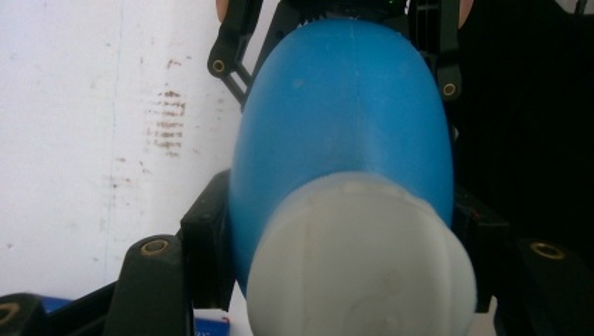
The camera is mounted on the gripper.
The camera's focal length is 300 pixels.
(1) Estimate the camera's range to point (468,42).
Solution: The depth is 43.2 cm.
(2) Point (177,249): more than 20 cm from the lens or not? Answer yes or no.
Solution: No.
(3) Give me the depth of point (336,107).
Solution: It's about 6.4 cm away.
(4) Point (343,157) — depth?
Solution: Somewhere near 6.1 cm.
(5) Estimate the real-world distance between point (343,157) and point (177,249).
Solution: Looks like 4.3 cm.
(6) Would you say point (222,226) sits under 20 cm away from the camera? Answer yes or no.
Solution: Yes.
